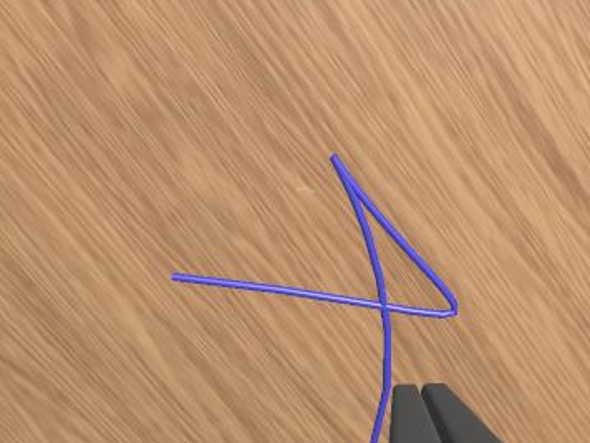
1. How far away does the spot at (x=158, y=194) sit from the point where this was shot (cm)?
25.4 centimetres
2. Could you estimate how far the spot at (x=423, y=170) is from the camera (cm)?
25.0 centimetres
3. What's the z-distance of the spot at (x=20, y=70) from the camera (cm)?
24.0 centimetres
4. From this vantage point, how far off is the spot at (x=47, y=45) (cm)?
23.7 centimetres
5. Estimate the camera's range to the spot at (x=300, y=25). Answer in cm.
23.4 centimetres
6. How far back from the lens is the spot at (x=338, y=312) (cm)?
26.9 centimetres
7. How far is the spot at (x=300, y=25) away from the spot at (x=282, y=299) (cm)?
11.0 centimetres
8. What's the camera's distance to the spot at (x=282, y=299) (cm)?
26.7 centimetres
